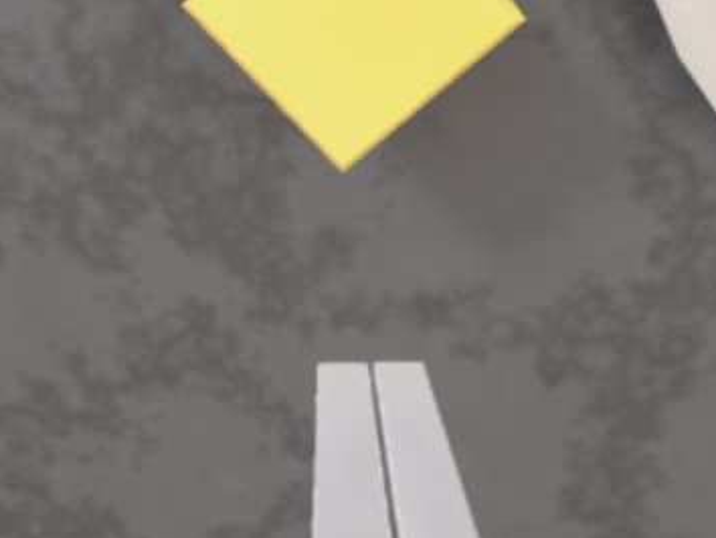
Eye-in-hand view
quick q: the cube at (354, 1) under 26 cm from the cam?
yes
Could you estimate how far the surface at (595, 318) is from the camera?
28.2 cm
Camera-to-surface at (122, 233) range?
27.6 cm
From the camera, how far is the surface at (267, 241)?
27.5 cm
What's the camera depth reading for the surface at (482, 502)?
31.7 cm
